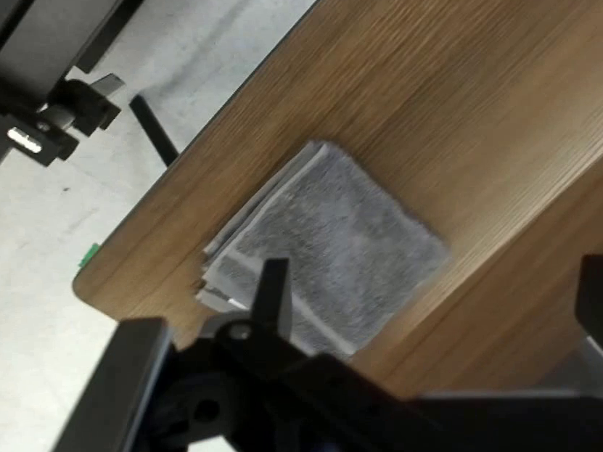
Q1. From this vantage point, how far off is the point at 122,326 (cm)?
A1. 11.7 cm

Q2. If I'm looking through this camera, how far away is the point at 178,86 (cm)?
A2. 110.2 cm

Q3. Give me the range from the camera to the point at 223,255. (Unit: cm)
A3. 46.4 cm

